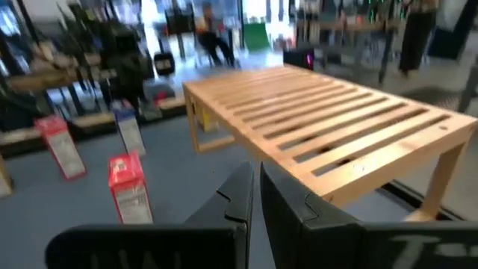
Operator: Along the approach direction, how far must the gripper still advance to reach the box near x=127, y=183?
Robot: 149 mm
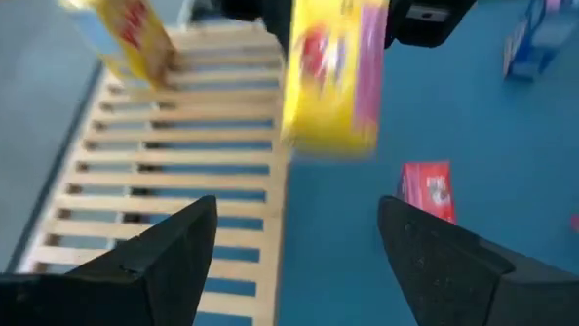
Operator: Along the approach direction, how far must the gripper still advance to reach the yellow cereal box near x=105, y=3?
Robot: 223 mm
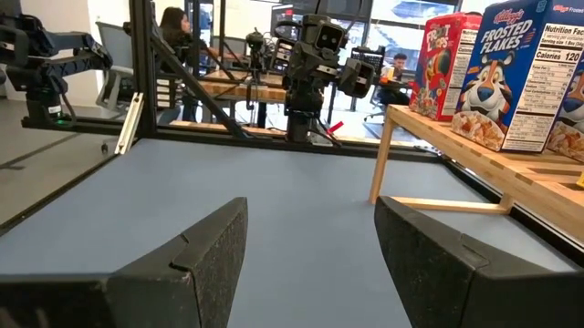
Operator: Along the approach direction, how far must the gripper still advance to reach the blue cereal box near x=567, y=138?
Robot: 171 mm
